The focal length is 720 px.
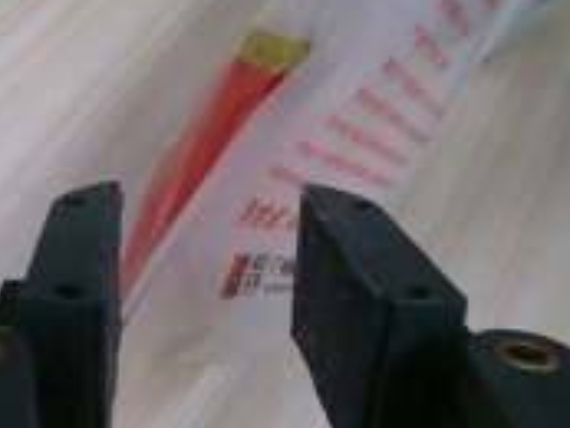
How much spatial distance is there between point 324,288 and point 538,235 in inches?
7.26

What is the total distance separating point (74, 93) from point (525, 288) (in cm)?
16.5

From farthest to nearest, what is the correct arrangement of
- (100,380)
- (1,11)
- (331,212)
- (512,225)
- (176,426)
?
(512,225) → (1,11) → (176,426) → (331,212) → (100,380)

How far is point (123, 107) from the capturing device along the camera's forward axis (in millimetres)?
240

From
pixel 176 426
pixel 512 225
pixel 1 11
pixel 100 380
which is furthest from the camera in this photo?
pixel 512 225

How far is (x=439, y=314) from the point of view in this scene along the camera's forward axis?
84 millimetres

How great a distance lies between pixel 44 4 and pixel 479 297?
0.18 m

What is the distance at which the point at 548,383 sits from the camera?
0.250ft

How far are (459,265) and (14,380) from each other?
0.20 metres

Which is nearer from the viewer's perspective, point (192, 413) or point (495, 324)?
point (192, 413)

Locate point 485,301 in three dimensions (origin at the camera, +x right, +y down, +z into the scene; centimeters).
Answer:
(6.4, 2.9, 24.7)

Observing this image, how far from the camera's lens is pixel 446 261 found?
9.87 inches

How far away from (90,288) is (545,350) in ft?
0.17

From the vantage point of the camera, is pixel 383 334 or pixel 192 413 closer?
pixel 383 334

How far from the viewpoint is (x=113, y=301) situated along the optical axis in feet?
0.30

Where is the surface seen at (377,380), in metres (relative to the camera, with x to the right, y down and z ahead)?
(0.010, 0.020, 0.086)

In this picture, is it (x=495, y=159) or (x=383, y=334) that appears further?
(x=495, y=159)

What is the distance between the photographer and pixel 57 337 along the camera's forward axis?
78mm

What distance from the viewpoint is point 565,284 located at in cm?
26.1

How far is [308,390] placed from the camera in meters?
0.21

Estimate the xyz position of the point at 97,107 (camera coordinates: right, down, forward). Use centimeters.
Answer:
(-6.4, -3.6, 23.7)

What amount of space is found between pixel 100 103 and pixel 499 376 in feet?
0.62

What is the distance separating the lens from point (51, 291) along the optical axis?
0.261 ft
